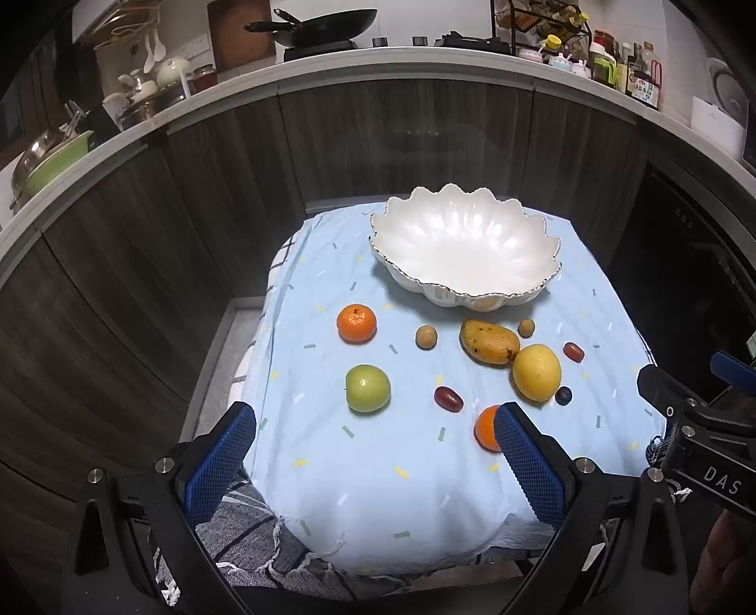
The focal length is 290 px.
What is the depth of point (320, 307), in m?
0.392
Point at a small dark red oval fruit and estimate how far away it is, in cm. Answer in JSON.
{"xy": [444, 396], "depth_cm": 28.3}
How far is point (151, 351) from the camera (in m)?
0.583
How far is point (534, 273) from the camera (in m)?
0.376
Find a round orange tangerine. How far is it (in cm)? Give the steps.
Pixel: (355, 321)
Endpoints: (336, 323), (376, 323)
Size in the image = 376 - 336 = 40 px
Real size ≈ 4.6 cm
Depth = focal length * real size / size in the image = 290 * 4.6 / 40 = 33.4 cm
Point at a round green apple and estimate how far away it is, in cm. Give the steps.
Pixel: (368, 387)
Endpoints: (368, 364), (368, 412)
Size in the image = 412 - 364 = 48 px
Real size ≈ 4.6 cm
Depth = focal length * real size / size in the image = 290 * 4.6 / 48 = 27.8 cm
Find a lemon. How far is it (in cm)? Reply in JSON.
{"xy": [536, 370], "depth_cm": 25.7}
